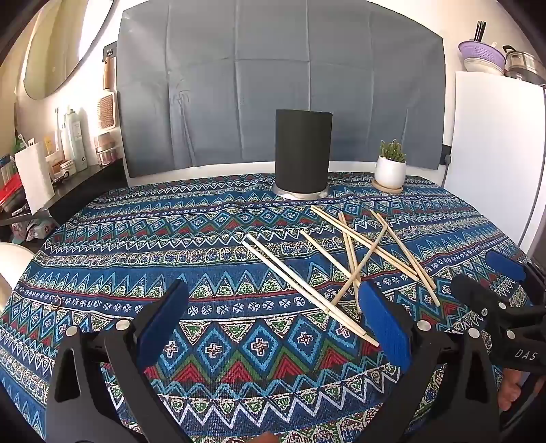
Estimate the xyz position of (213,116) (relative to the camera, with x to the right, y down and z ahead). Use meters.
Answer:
(-0.164, -0.297, 0.517)

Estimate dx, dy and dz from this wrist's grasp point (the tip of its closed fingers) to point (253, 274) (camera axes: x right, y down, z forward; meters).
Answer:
(-0.020, 0.021, 0.090)

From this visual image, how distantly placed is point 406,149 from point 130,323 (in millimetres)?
838

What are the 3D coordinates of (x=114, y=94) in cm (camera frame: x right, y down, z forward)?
(-48.0, -39.1, 41.1)

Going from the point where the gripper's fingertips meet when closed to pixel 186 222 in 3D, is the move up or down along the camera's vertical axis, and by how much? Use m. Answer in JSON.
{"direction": "up", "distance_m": 0.035}

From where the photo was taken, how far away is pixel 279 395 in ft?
0.362

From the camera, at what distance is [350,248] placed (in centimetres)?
25.2

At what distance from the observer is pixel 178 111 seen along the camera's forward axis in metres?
0.496

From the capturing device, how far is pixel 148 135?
516 millimetres

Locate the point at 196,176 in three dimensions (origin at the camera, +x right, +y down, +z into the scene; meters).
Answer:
(-0.229, -0.139, 0.599)

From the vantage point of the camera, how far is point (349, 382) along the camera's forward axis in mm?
114

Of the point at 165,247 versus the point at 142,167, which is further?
the point at 142,167

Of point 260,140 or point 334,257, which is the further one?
point 260,140

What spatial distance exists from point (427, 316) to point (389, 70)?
0.709m

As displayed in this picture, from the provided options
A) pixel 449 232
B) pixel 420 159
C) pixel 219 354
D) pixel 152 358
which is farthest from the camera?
pixel 420 159

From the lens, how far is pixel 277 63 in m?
0.458

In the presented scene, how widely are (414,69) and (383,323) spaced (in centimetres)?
83.7

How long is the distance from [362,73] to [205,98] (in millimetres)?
472

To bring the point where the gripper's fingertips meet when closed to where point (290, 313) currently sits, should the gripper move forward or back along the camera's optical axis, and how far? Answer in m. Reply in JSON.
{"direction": "forward", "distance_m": 0.046}

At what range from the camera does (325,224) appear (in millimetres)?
307

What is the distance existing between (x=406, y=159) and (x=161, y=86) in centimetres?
85.2

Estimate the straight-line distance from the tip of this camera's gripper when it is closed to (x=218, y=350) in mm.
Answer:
81

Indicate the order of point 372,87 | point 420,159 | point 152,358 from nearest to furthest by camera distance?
1. point 152,358
2. point 372,87
3. point 420,159

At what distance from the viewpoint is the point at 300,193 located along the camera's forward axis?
0.387 meters

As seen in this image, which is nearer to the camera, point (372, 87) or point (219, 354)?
point (219, 354)

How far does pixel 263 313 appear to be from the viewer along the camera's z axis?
0.177 meters

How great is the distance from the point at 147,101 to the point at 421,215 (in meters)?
0.756
